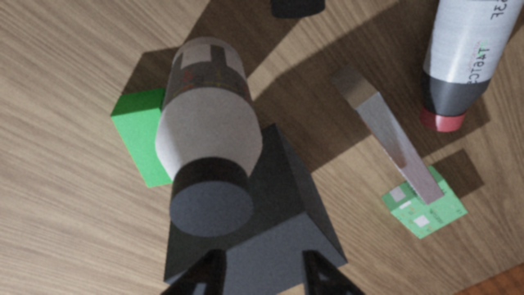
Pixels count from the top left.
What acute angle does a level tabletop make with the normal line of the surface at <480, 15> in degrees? ~55 deg
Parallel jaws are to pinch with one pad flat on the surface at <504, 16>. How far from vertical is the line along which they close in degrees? ~0 deg
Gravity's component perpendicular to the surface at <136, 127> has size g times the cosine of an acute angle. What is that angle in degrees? ~0 deg
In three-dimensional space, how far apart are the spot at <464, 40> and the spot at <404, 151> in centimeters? ~7.9 centimeters
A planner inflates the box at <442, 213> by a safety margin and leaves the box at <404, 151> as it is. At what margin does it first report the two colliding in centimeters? ~1.9 centimeters
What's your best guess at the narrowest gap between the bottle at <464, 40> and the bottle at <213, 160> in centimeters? ~12.9 centimeters
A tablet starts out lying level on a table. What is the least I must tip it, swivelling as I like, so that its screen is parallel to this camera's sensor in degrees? ~39 deg
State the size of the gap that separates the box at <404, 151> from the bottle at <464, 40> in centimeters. ~1.8 centimeters
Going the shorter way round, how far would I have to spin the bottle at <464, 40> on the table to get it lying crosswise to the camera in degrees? ~84 deg
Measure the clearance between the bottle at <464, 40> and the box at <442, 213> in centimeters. ~7.5 centimeters
